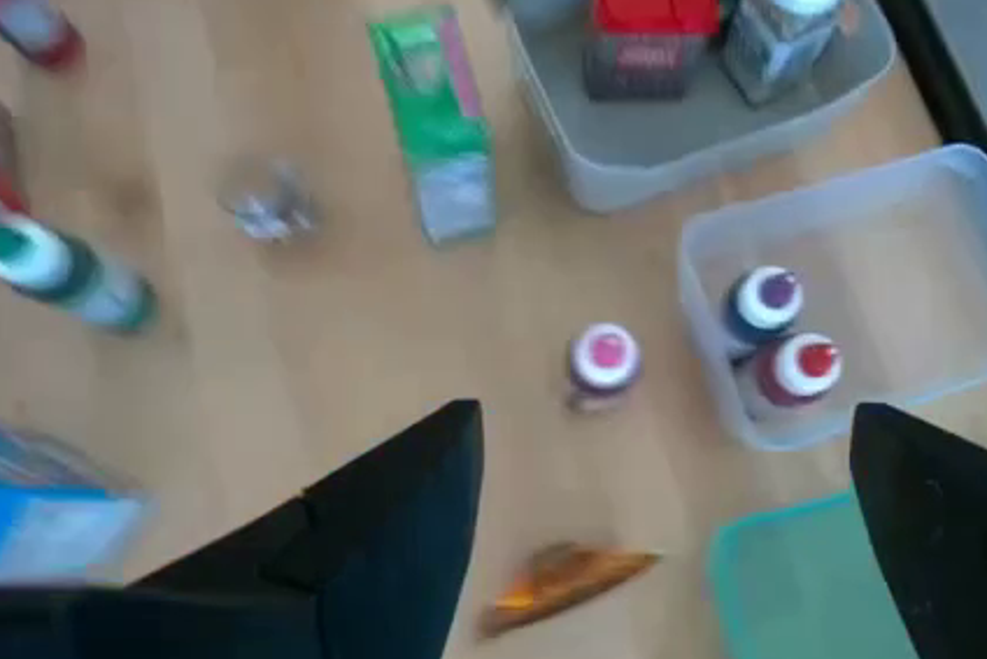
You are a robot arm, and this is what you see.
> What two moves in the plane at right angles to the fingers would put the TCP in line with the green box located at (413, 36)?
left: 9.7 centimetres and up: 5.1 centimetres
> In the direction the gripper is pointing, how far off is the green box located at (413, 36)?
26.3 centimetres
